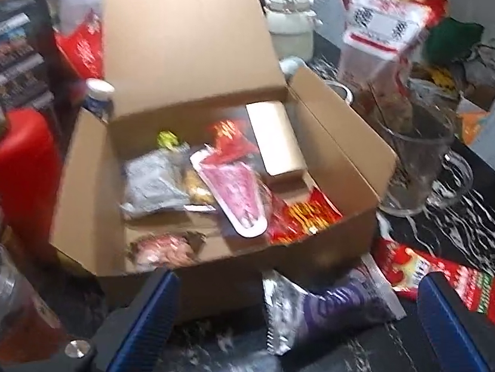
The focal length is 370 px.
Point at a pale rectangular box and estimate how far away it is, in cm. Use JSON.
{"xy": [276, 143], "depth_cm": 42.3}
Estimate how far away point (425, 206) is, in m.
0.41
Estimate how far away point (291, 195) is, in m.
0.42
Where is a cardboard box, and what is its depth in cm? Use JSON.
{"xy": [236, 273], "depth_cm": 26.8}
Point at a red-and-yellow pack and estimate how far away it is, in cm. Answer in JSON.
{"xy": [305, 215], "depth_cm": 35.6}
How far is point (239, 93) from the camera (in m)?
0.44
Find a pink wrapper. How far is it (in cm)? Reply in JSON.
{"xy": [236, 195], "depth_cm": 35.7}
